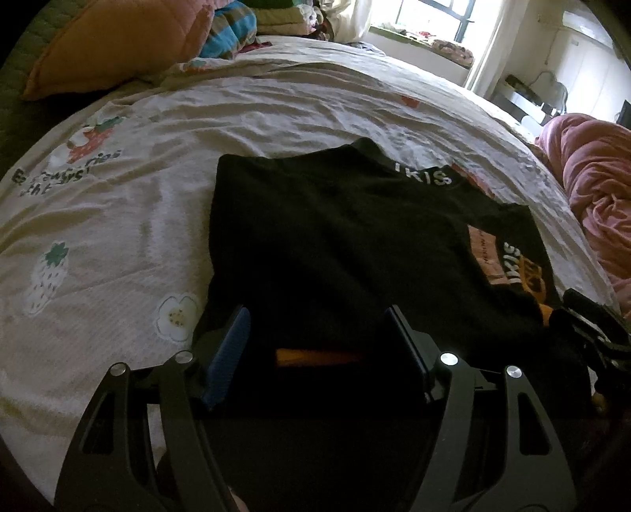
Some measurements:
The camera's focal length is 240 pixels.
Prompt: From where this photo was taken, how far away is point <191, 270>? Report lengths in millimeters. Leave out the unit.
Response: 150

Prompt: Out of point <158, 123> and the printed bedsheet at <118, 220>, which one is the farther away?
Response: point <158, 123>

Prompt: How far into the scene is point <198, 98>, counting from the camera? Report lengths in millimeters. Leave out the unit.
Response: 297

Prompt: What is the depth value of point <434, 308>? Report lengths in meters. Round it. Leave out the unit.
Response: 0.14

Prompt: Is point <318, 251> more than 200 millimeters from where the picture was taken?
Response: no

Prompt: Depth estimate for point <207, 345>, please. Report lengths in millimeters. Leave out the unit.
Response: 79

